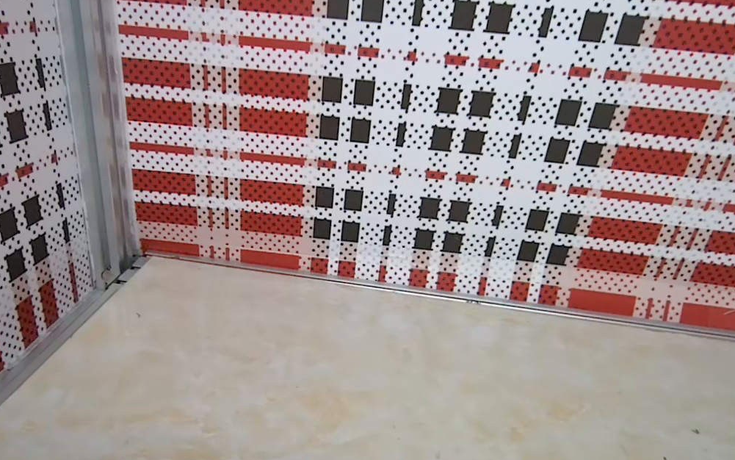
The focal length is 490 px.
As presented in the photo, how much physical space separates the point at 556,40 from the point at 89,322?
0.471 m

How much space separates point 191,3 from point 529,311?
1.413 feet

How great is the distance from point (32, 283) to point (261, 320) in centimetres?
20.6

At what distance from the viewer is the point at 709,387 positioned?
1.382 feet

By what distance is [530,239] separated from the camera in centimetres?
53.3

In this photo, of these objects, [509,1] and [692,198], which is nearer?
[509,1]

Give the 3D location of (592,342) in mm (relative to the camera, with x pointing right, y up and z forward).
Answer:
(205, -98, 474)

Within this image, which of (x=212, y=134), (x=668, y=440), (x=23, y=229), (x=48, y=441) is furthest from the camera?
(x=212, y=134)

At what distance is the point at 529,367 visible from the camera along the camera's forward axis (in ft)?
1.388

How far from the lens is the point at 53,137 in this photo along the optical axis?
0.424 meters

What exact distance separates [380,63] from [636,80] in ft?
0.746

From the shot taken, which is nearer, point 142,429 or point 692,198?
point 142,429

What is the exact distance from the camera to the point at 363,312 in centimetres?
47.3

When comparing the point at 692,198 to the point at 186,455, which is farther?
the point at 692,198

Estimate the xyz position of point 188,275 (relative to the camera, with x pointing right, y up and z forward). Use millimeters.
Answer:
(-188, -45, 497)

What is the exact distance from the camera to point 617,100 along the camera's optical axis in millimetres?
485

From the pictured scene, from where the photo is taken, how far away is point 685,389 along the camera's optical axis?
16.33 inches

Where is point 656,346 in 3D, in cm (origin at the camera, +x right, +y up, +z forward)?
(26.0, -10.1, 47.4)

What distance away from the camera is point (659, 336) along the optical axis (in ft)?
1.619

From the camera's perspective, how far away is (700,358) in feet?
1.503

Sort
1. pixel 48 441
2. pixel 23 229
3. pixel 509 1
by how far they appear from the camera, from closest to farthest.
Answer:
pixel 48 441
pixel 23 229
pixel 509 1

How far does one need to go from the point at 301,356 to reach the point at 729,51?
0.438m

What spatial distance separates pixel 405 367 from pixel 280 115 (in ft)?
0.863
